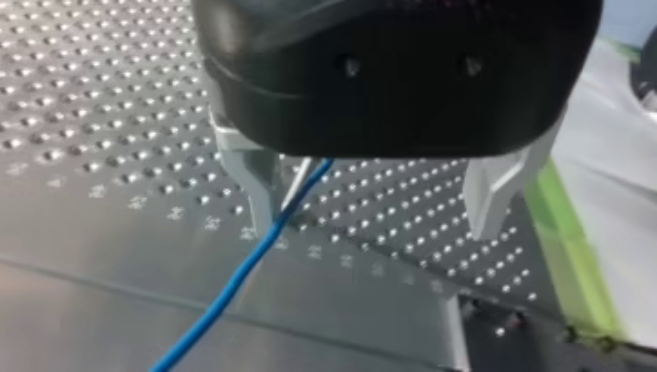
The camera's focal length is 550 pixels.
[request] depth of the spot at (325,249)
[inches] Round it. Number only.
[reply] 13
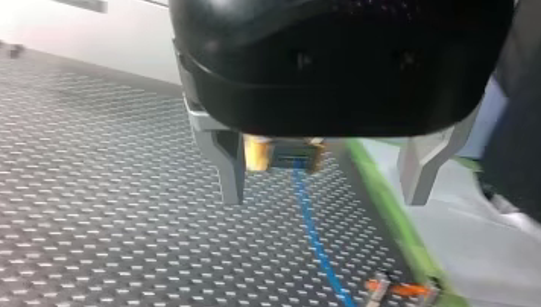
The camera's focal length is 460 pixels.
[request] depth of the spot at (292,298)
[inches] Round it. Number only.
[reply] 17
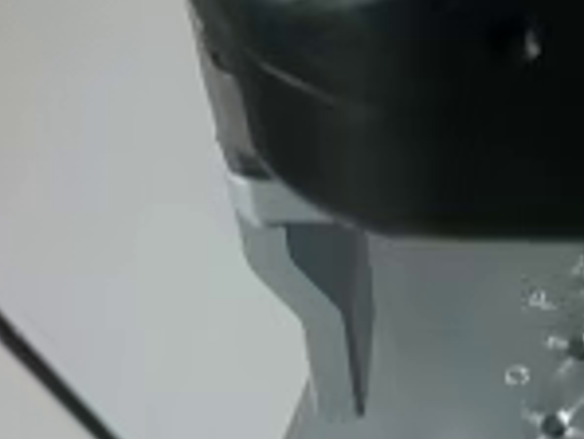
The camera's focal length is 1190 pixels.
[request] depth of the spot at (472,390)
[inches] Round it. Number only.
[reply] 11
